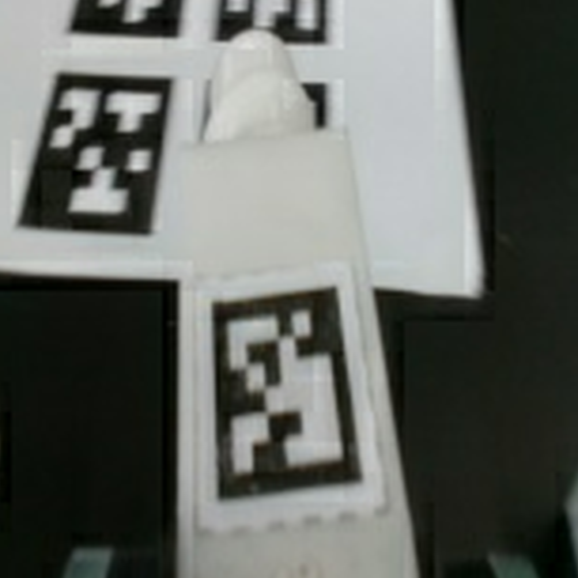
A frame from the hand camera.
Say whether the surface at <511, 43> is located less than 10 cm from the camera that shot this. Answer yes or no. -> no
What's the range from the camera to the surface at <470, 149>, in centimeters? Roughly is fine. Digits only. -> 22
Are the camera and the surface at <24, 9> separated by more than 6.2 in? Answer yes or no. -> yes
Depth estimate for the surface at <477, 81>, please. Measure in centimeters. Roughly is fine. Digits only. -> 24
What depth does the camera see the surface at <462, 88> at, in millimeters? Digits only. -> 235
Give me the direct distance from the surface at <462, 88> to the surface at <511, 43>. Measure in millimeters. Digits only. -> 27
